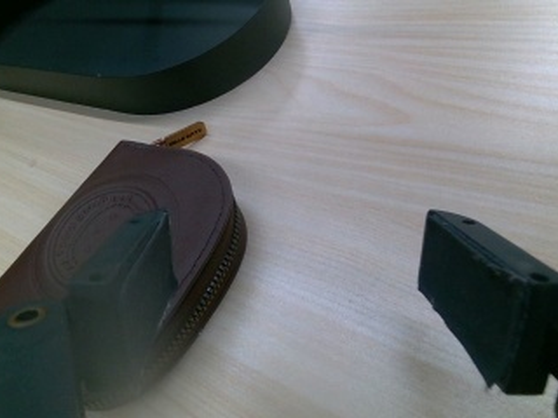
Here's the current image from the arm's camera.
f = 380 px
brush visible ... No
more remote of the spot at (314, 173) and the spot at (264, 65) ... The spot at (264, 65)
more remote of the brown zip pouch near (157, 195) and the spot at (108, 77) ... The spot at (108, 77)
Distance (the spot at (39, 269), the spot at (431, 152)) ... 17.4 cm
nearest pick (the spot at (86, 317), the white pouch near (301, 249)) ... White pouch not found
